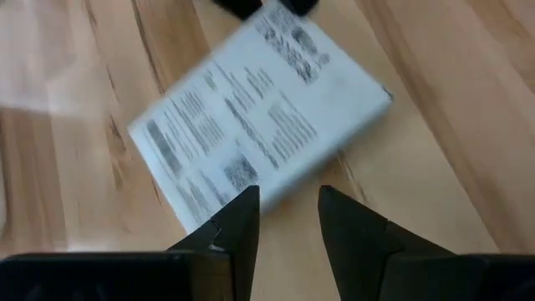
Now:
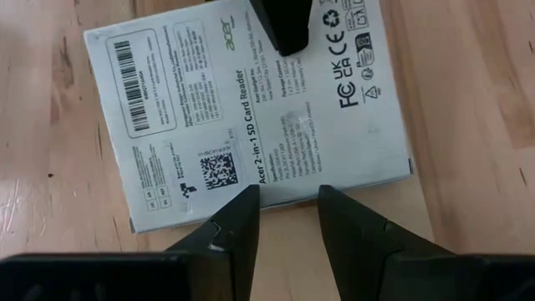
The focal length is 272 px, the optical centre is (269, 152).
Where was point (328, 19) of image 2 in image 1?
moved
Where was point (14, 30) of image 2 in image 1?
[76, 122]
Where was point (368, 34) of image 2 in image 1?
moved
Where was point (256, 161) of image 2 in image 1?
moved
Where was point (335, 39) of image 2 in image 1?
moved
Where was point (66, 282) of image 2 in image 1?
on the gripper
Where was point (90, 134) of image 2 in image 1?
[147, 189]
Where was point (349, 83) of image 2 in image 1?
moved
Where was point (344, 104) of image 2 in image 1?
moved
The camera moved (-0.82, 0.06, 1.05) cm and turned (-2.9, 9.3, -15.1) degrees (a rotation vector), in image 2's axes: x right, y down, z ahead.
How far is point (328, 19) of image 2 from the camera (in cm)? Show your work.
In image 1: it moved, so can't triangulate
Depth ≈ 10.1 cm
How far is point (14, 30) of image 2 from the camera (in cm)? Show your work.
In image 1: (76, 122)
Lens distortion: small
With the camera's turn undone = (76, 122) rotated by (2.9, -9.3, 15.1) degrees = (17, 39)
Shift in y = 39 - 30 = 9 px, too small to triangulate
Depth ≈ 14.7 cm
